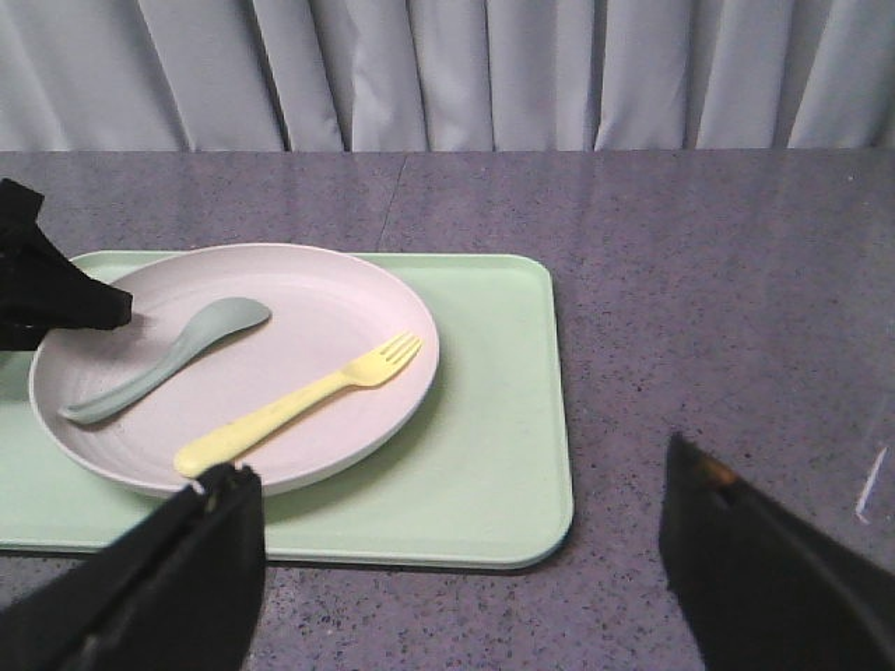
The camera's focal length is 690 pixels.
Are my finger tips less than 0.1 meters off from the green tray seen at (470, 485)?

no

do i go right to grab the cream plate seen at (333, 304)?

no

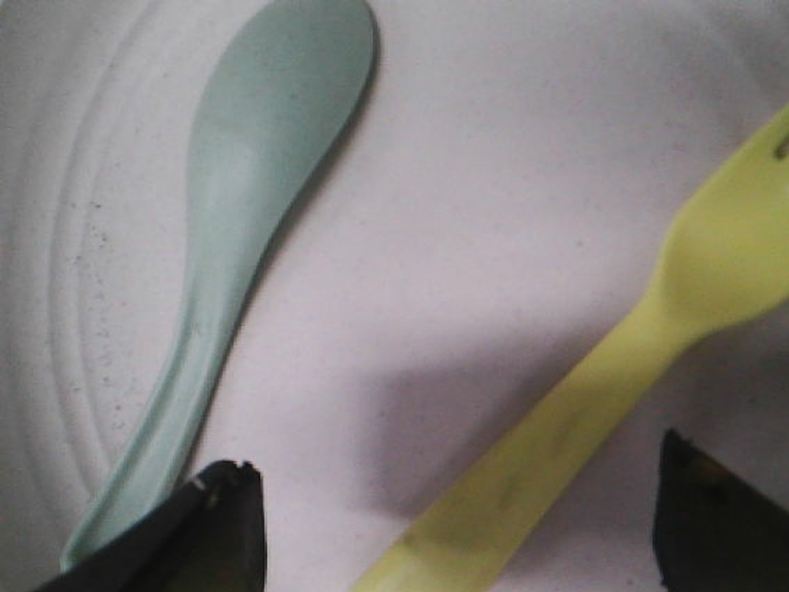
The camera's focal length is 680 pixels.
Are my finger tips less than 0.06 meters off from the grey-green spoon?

no

